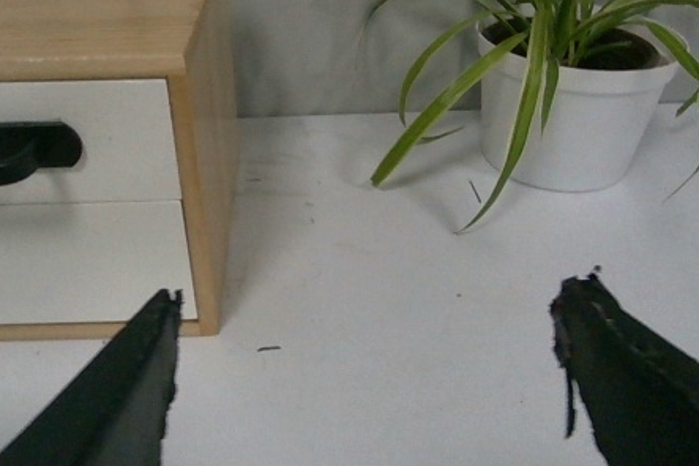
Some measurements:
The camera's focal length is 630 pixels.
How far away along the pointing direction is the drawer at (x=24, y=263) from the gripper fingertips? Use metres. 0.233
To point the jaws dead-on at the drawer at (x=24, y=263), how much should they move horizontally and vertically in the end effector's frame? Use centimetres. 17.7 left, then 18.7 down
